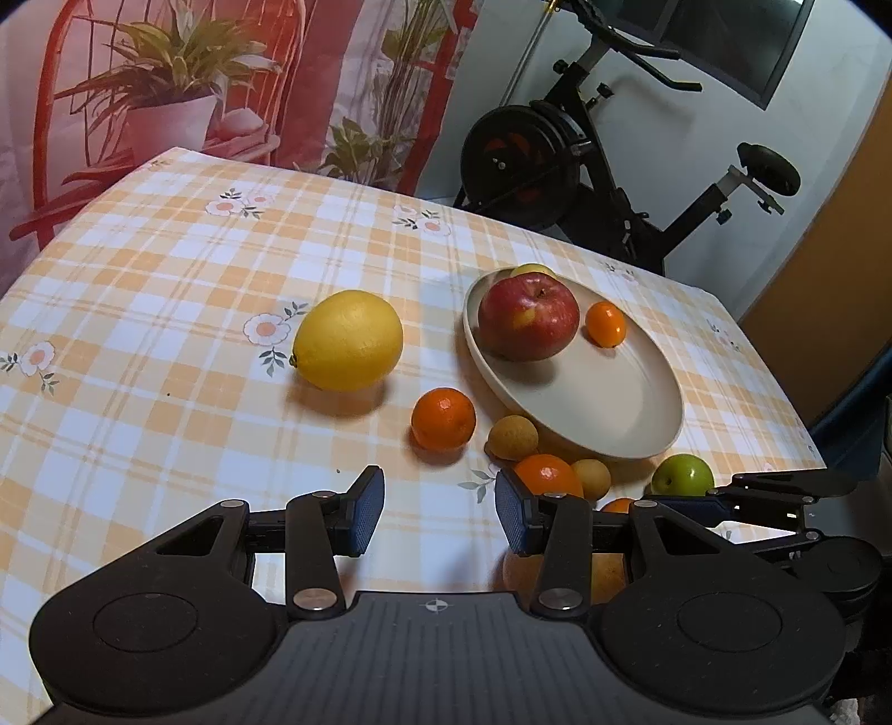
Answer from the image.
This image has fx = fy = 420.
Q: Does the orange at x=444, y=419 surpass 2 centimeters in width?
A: yes
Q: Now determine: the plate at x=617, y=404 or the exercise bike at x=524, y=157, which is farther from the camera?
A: the exercise bike
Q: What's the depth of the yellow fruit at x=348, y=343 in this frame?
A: 20.7 centimeters
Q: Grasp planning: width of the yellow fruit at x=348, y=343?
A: 6.1 centimeters
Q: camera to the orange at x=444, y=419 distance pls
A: 21.6 centimeters
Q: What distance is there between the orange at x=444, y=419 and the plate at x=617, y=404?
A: 16.8 centimeters
